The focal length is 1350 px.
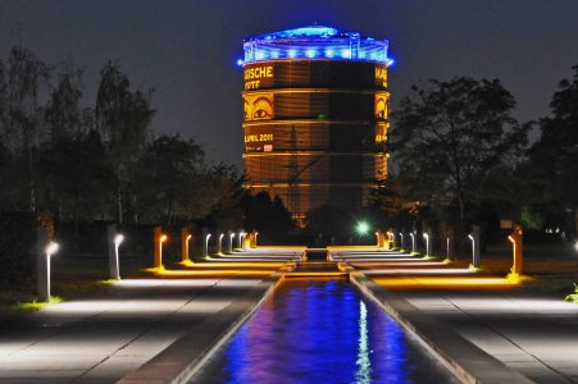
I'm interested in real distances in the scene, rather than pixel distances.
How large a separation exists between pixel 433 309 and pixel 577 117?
143 ft

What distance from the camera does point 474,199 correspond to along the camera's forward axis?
66117 millimetres

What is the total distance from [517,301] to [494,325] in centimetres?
664

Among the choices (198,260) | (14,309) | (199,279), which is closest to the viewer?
(14,309)

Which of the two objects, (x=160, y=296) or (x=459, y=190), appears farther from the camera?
(x=459, y=190)

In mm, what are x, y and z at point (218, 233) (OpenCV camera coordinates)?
(-3870, 2288, 74222)

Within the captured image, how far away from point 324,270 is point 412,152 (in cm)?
2097

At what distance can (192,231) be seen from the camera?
63.1m

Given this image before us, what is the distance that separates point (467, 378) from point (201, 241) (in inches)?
2022

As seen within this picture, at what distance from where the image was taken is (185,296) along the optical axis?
31.1m

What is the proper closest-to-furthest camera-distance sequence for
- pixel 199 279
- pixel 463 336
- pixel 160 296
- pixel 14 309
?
pixel 463 336 → pixel 14 309 → pixel 160 296 → pixel 199 279

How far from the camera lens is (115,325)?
22.7 metres

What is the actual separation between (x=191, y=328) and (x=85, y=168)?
43807 mm

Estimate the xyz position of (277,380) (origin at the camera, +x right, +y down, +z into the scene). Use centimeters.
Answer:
(-13, 214, 1531)

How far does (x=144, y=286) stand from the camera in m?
35.7

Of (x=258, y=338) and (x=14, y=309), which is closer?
(x=258, y=338)

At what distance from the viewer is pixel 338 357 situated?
17803 millimetres

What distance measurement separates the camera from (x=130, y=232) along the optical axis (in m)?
62.5

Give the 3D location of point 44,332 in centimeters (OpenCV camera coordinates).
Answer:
(-384, 220, 2128)

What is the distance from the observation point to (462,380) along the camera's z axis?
15.1 m

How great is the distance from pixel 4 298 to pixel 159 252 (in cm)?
1773

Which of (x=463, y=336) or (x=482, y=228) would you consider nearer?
(x=463, y=336)

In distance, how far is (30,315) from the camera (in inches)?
985
